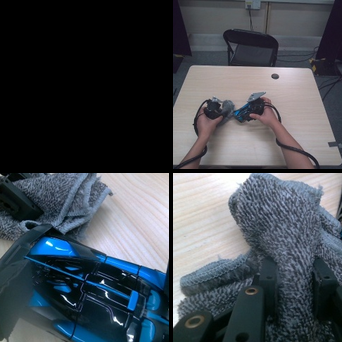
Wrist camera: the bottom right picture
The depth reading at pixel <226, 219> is 0.14 m.
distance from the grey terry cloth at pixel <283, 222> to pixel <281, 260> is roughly 0.02 m
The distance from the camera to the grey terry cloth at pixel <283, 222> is 0.08 m.
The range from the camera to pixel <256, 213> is 0.08 m.
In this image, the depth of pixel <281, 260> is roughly 0.07 m.
